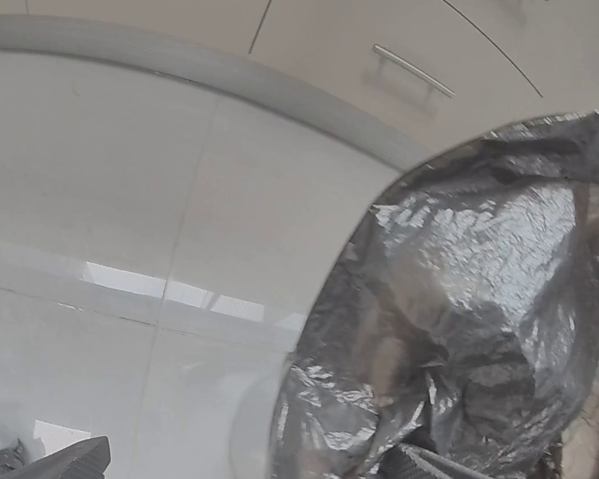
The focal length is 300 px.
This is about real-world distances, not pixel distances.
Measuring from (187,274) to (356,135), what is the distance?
1.502 ft

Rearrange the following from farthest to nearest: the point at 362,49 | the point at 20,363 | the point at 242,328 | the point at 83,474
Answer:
the point at 362,49 > the point at 242,328 > the point at 20,363 > the point at 83,474

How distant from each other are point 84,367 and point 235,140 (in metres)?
0.414

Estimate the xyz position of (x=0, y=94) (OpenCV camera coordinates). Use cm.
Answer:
(-47.7, -28.1, 32.9)

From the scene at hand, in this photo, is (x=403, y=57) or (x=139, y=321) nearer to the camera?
(x=139, y=321)

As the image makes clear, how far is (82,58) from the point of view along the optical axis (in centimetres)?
44.0

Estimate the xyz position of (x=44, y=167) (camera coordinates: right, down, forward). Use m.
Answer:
(-0.337, -0.116, 0.315)

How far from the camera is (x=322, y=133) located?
633mm

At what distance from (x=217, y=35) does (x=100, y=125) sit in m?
0.222

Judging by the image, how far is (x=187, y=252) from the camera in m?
0.359

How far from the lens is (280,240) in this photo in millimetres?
439

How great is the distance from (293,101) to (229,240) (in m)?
0.313

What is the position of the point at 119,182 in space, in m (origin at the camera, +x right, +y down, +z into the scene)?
(-0.239, -0.086, 0.358)

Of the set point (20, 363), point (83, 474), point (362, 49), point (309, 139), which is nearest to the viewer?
point (83, 474)

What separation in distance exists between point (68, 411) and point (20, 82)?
548mm

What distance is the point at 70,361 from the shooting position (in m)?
0.232

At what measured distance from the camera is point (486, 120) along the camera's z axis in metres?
0.510

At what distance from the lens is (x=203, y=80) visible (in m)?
0.513

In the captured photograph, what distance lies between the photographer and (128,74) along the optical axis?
0.470 metres

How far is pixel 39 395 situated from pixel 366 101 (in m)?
0.625

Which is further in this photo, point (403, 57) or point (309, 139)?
point (309, 139)

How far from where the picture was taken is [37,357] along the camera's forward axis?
0.215m

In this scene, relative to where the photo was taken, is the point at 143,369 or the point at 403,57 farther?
the point at 403,57
